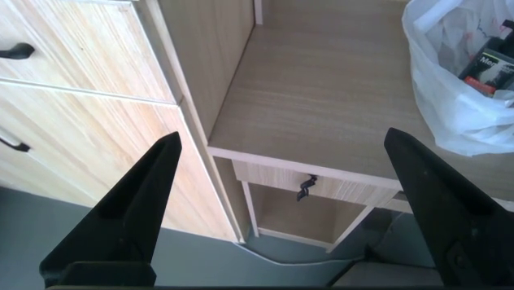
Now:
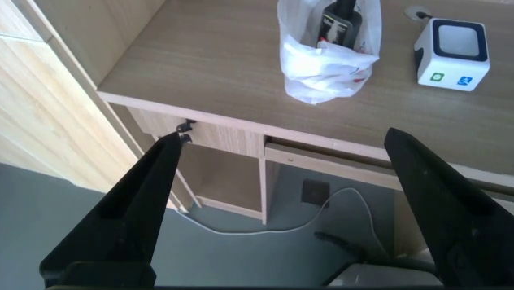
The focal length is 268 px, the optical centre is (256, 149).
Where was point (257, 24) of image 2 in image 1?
[367, 56]
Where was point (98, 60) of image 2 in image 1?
[210, 111]
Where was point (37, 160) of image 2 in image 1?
[85, 196]
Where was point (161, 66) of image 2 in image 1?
[272, 111]
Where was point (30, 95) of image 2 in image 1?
[120, 149]
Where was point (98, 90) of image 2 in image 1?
[208, 145]
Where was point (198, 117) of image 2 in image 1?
[328, 174]
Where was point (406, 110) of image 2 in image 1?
out of view
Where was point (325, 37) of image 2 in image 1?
[476, 77]
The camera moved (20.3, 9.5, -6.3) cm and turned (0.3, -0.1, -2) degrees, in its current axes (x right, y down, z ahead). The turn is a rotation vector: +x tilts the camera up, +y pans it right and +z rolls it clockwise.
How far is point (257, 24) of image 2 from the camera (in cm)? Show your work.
Same point in image 1: (367, 56)
Lens distortion: small
With the camera's turn undone = (367, 56) rotated by (-0.3, 0.1, 2) degrees = (371, 61)
Parallax in x = 371 − 257 = 114 px
Pixels from centre = 371 − 256 = 115 px
Depth = (focal length × move right − pixels from centre × move ahead) ÷ parallax = (268 × 20.3 − 115 × (-6.3)) ÷ 114 = (5440.4 − (-724.5)) ÷ 114 = 6164.9 ÷ 114 = 54.1 cm
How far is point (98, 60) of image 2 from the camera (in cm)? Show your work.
Same point in image 1: (210, 111)
Lens distortion: small
With the camera's turn undone = (210, 111) rotated by (-0.3, 0.1, 2) degrees = (212, 111)
Parallax in x = 212 − 98 = 114 px
Pixels from centre = 212 − 256 = -44 px
Depth = (focal length × move right − pixels from centre × move ahead) ÷ parallax = (268 × 20.3 − (-44) × (-6.3)) ÷ 114 = (5440.4 − 277.2) ÷ 114 = 5163.2 ÷ 114 = 45.3 cm
